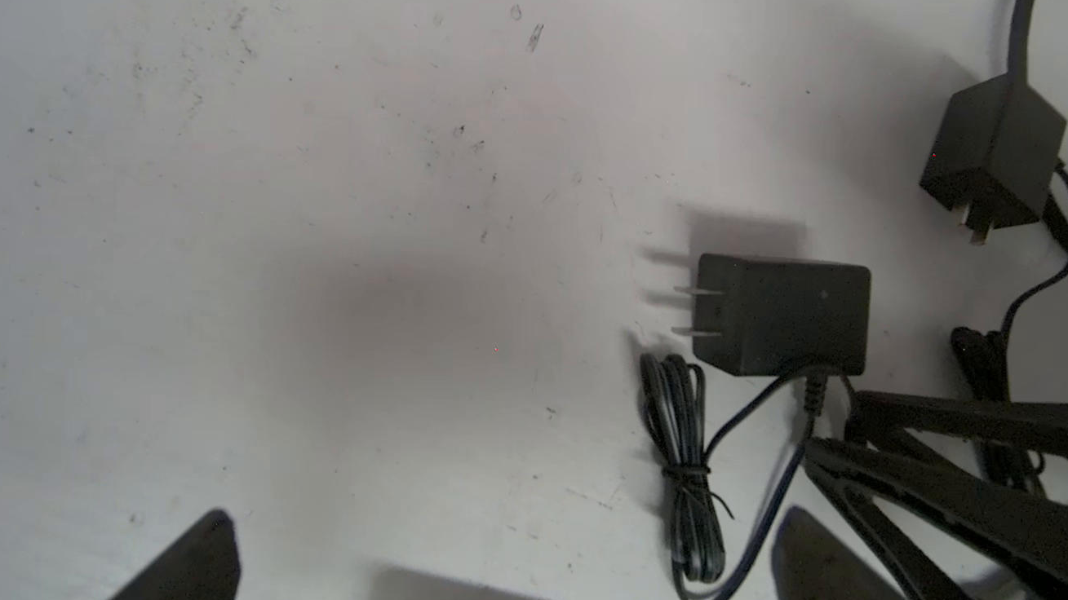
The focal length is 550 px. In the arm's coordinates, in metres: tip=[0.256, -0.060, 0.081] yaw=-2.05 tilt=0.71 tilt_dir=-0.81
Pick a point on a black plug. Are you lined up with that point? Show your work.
Black plug: at (1003, 127)
Spot straight below the gripper: (428, 452)
Gap right in the picture ~ 0.221 m
Gap up in the picture ~ 0.107 m
Picture right, in the arm's axes = (cos(yaw), sin(yaw)) = (cos(-2.05), sin(-2.05)) = (-0.461, -0.887)
Picture up, in the arm's axes = (-sin(yaw), cos(yaw)) = (0.887, -0.461)
Move = gap right * picture right + gap up * picture up = 0.221 * (-0.461, -0.887) + 0.107 * (0.887, -0.461) = (-0.007, -0.245) m
New position = tip + move = (0.256, -0.060) + (-0.007, -0.245) = (0.249, -0.305) m
Distance to move = sqrt((-0.007)**2 + (-0.245)**2) = 0.245 m
Lined up (within 0.02 m)? 0.245 >= 0.02, so no
